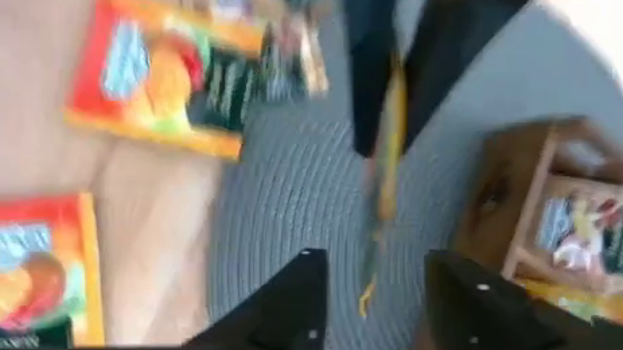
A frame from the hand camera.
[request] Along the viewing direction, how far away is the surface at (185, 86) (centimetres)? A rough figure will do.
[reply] About 21cm.
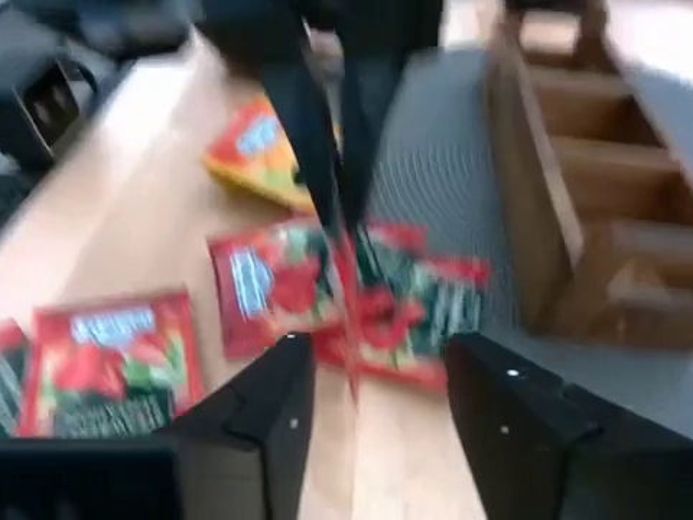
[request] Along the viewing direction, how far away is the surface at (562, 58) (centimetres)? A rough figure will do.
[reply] About 35cm.
